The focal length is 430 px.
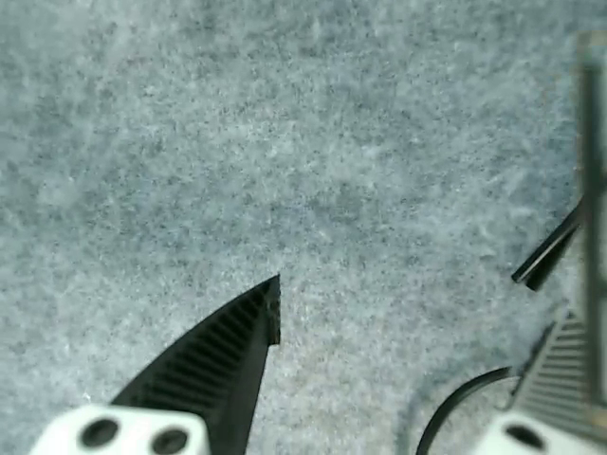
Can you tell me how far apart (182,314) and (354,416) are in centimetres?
7.2

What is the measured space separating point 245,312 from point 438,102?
86 millimetres

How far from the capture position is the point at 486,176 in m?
0.14

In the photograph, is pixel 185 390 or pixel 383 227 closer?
pixel 185 390

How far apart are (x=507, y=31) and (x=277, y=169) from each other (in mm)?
80

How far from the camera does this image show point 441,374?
151 millimetres

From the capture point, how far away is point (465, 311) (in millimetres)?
146

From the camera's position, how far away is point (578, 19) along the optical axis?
4.94 inches

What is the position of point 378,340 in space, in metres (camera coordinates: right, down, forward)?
(0.027, 0.039, 0.150)

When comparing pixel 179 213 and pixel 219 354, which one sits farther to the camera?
pixel 179 213

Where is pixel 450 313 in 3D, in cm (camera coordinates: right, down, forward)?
(5.0, 2.9, 14.6)

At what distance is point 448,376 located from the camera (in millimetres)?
151

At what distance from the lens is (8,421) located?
16.7 centimetres

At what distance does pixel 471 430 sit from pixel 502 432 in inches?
3.78

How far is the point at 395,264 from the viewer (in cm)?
14.4

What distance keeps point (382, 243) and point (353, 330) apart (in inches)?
1.29

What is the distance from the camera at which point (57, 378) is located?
16.1 centimetres

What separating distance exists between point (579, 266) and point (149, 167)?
0.14 metres

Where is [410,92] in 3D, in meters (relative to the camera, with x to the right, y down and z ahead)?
(0.033, -0.042, 0.132)

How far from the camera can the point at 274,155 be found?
13.9cm

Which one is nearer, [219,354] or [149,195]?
[219,354]
